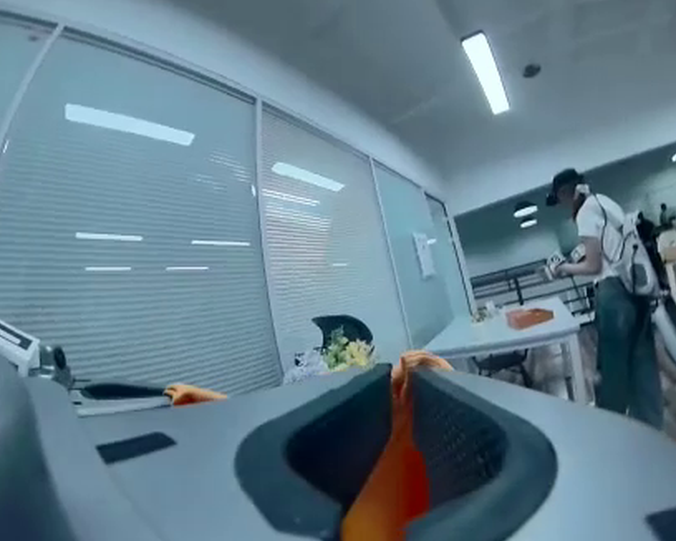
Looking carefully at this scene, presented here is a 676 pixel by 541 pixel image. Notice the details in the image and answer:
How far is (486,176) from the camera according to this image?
3.03 m

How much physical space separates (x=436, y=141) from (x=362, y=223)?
2494 millimetres

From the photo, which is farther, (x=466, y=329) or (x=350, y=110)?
(x=350, y=110)

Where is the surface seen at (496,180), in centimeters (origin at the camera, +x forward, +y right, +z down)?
(294.5, 223.5, -130.2)

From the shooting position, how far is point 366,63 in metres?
2.02

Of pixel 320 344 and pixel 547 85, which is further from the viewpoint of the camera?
pixel 547 85

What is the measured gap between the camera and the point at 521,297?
290.3 centimetres

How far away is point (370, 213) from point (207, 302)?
1323 millimetres

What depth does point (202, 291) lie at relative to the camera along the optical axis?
961 mm

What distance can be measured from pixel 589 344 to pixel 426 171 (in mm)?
3025

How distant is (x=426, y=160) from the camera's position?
327.8 centimetres

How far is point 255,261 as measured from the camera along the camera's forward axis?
1148 millimetres

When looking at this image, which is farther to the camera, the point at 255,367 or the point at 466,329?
the point at 466,329

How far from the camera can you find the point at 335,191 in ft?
5.39

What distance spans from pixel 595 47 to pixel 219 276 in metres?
4.42

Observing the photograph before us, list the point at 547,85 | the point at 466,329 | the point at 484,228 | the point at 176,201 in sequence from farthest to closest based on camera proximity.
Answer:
the point at 484,228, the point at 547,85, the point at 466,329, the point at 176,201

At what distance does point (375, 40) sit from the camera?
5.815ft

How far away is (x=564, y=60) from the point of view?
5.415ft

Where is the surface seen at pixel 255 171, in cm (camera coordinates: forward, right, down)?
(122.8, -43.0, -48.4)

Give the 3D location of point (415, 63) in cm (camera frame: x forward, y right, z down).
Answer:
(201.3, 68.8, -216.2)

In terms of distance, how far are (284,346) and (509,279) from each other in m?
3.44

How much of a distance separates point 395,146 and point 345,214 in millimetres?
1452

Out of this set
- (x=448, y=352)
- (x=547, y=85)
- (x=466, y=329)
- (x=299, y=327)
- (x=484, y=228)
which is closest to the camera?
(x=299, y=327)
